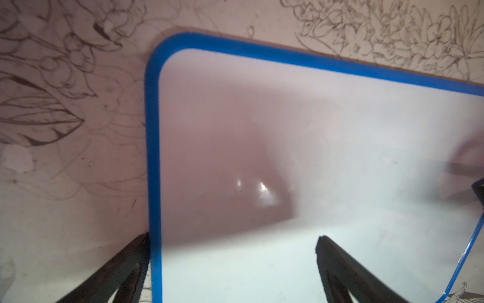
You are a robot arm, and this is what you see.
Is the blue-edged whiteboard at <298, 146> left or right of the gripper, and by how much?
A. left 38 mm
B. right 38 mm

B

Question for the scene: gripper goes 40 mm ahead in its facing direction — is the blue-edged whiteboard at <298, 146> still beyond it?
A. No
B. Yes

A

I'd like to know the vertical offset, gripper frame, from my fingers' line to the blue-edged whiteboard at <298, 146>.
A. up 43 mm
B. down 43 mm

A

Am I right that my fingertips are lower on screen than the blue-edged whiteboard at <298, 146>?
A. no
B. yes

B

